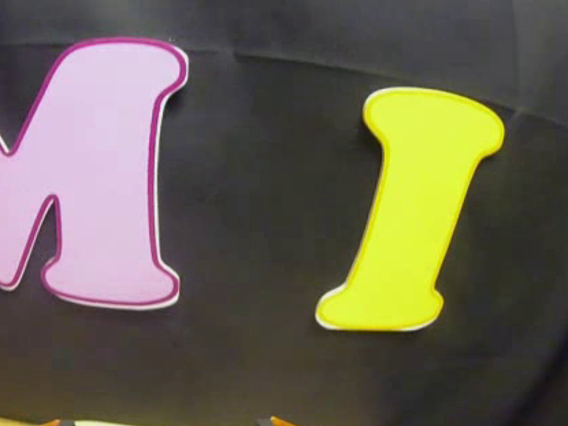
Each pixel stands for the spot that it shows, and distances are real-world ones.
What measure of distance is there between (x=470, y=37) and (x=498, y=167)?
15.2 cm

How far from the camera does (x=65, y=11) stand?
0.33m

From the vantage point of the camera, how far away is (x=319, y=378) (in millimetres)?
486

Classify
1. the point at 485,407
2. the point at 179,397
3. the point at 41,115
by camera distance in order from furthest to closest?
1. the point at 485,407
2. the point at 179,397
3. the point at 41,115

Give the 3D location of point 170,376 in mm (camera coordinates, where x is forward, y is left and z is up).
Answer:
(461, 123, -214)

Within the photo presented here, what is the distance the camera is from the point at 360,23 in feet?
1.21

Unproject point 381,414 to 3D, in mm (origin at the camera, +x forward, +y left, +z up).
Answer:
(523, -147, -295)

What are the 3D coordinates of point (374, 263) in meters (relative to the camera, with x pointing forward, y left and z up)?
(0.436, -0.093, -0.056)

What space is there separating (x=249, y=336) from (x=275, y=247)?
0.12 metres

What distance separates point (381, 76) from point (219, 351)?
0.36m

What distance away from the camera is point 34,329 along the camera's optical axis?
1.377 feet

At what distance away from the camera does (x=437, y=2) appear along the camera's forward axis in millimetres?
375

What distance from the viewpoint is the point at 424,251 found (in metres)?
0.44

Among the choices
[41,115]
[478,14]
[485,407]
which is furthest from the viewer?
[485,407]

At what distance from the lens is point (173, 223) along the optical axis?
0.40 metres

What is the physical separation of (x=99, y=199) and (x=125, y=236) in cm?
4.8

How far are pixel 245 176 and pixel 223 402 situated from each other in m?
0.31

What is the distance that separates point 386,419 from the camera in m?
0.53

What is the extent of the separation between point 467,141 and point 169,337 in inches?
15.16

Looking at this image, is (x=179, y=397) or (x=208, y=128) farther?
(x=179, y=397)

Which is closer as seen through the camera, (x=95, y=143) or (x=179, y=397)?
(x=95, y=143)

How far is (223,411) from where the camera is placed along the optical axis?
492mm
